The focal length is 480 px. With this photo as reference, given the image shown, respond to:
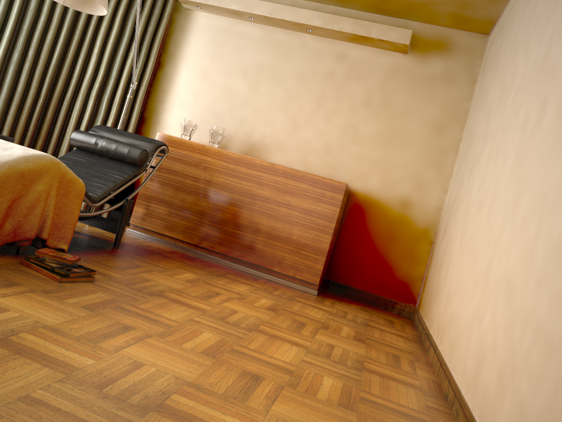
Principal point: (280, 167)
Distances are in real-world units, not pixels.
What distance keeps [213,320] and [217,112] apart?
2.62 m

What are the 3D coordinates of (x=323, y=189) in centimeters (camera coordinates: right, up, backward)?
(33, -17, -381)

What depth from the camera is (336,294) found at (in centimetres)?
408

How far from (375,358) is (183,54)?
3380 mm

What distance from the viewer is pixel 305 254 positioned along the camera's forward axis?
3.78 metres

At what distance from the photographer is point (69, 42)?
13.7 feet

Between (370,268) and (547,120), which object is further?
(370,268)

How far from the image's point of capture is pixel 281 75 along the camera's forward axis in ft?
14.7

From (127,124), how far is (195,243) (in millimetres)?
1336

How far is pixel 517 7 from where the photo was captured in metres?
3.08

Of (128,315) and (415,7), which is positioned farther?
(415,7)

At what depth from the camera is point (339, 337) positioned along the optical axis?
262 cm

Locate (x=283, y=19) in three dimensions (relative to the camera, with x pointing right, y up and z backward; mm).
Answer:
(22, 1306, -4289)

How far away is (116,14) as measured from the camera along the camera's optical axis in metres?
4.33

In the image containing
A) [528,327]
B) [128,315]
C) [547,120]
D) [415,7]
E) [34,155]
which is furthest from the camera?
[415,7]

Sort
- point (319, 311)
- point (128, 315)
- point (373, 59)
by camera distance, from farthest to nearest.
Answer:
point (373, 59), point (319, 311), point (128, 315)

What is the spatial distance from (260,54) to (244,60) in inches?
6.5

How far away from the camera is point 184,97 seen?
4.63m

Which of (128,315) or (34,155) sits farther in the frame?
(34,155)

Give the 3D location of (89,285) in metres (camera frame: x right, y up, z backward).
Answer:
(-0.87, -0.54, -2.22)

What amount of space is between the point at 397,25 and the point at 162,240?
2.77 m

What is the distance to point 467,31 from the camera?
164 inches

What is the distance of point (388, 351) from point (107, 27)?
11.4ft
